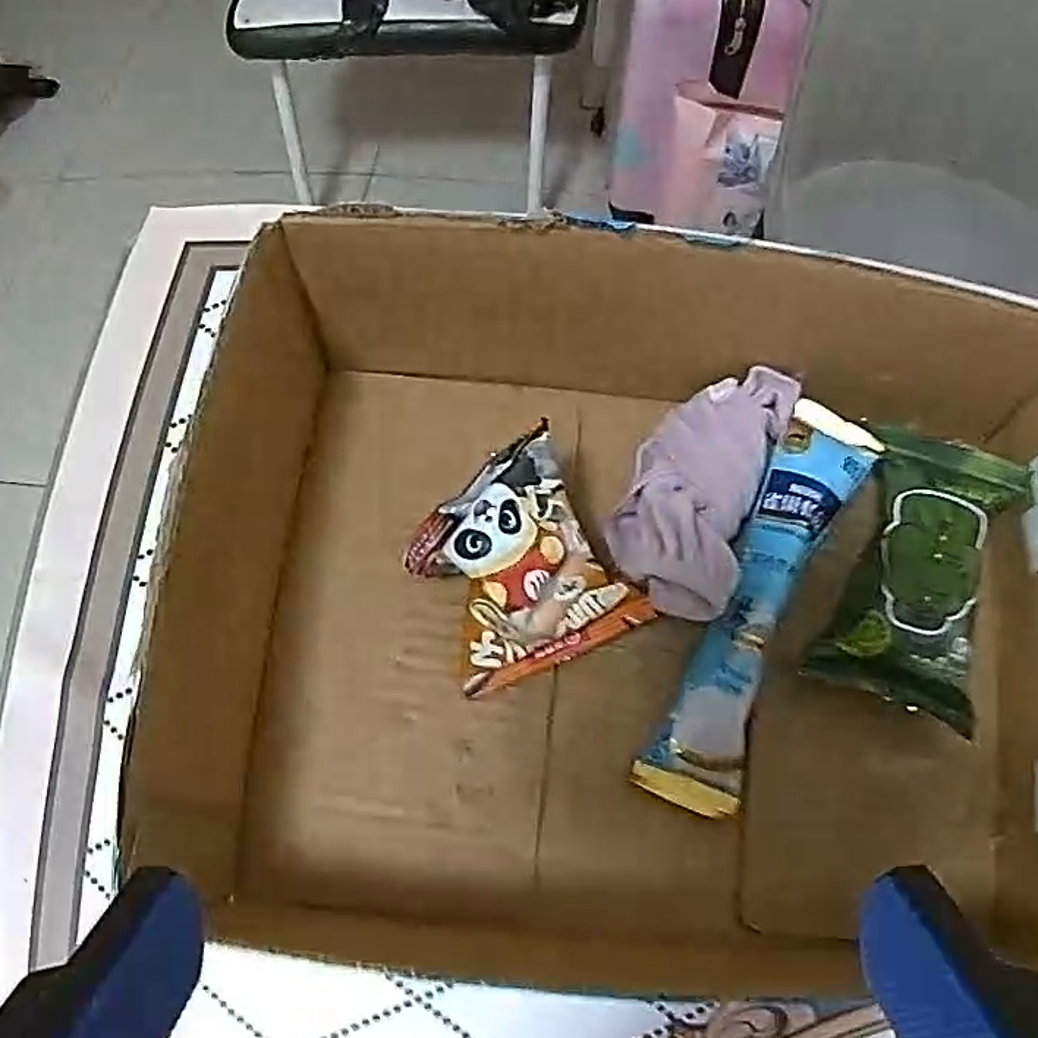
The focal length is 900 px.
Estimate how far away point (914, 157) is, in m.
0.79
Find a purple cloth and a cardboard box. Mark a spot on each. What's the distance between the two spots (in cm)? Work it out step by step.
Purple cloth: at (679, 519), depth ≈ 33.5 cm
Cardboard box: at (345, 811), depth ≈ 34.7 cm
Difference across the image ≈ 17.3 cm
Depth difference = 34.7 - 33.5 = 1.2 cm
Total distance = √(difference across the image² + depth difference²) = √(17.3² + 1.2²) = 17.3 cm
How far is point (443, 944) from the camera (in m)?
0.29
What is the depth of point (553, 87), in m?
1.36
